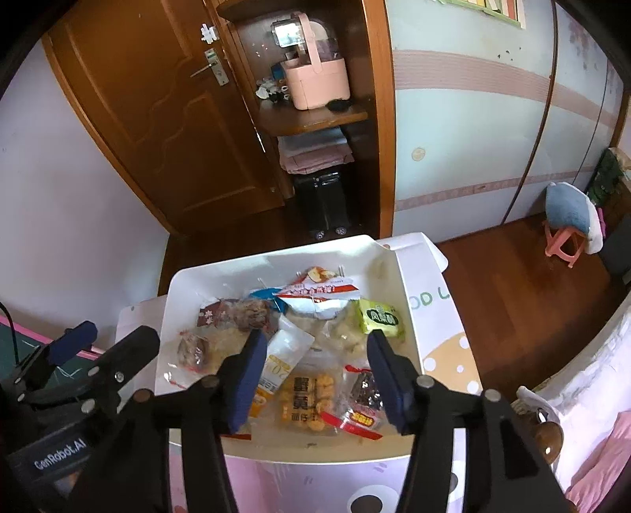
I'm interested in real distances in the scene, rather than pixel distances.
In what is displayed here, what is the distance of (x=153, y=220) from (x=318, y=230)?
107.8cm

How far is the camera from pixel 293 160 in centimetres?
87.7

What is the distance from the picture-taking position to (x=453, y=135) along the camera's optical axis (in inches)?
23.16

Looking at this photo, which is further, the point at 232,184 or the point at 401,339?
the point at 232,184

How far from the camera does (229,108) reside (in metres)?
0.87

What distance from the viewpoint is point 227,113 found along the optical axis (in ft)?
2.91

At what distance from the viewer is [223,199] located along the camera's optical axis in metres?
1.31

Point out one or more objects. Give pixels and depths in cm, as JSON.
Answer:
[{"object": "green packet", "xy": [381, 318], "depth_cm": 24.9}, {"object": "tray", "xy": [178, 292], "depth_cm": 31.8}]

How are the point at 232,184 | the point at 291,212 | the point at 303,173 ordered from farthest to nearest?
the point at 291,212, the point at 232,184, the point at 303,173

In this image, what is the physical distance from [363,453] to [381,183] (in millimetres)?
709

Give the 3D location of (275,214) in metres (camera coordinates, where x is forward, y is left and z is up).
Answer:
(1.405, 0.246, 0.346)

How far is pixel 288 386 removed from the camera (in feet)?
0.84

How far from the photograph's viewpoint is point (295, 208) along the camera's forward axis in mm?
1399

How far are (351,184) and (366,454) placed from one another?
990 mm

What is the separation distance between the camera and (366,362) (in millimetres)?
248

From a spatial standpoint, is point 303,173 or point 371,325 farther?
point 303,173

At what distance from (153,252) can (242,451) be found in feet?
4.70

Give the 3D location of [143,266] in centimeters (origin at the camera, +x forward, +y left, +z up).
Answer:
(113.3, 99.7, 3.3)
